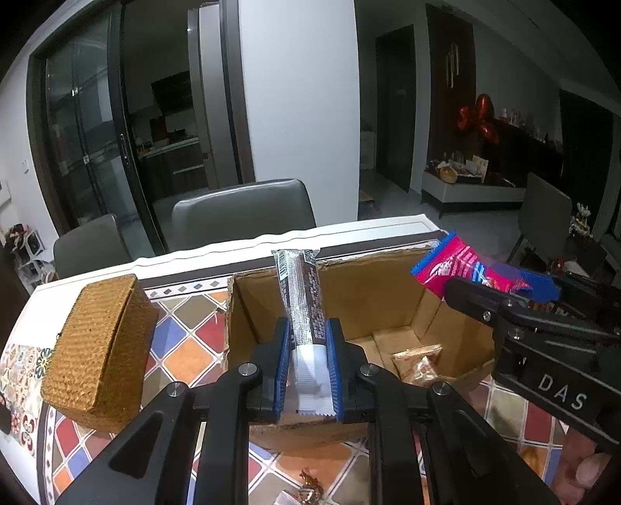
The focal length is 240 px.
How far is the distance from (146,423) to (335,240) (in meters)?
0.516

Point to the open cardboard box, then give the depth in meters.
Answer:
(365, 287), 0.258 meters

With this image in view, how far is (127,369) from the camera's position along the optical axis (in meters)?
0.242

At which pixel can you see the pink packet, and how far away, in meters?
(457, 268), 0.124 meters

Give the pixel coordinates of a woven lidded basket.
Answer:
(101,350)

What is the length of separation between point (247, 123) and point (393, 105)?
237.9 cm

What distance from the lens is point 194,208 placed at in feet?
1.803

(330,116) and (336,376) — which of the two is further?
(330,116)

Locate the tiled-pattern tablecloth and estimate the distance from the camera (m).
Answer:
(186, 342), 0.336 m

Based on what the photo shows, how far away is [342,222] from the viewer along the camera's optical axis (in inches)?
58.17

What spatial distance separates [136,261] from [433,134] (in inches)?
100.10

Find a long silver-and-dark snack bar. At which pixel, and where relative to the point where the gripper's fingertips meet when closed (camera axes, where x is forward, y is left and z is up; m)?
(300,299), offset (-0.004, 0.004, 0.016)

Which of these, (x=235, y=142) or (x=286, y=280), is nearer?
(x=286, y=280)

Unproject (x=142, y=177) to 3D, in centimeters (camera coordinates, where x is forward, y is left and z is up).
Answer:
(116.5, 103.6, 54.3)

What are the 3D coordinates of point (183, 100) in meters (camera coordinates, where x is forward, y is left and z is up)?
(2.369, 1.711, 2.251)

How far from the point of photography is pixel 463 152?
6.513 feet

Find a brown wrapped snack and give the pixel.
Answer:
(418, 363)

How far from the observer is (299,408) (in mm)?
92

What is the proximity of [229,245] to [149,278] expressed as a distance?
21.2 centimetres

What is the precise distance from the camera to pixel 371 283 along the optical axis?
256mm

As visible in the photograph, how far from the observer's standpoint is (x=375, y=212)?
5.686 ft

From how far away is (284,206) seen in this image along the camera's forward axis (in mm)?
589

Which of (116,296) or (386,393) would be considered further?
(116,296)
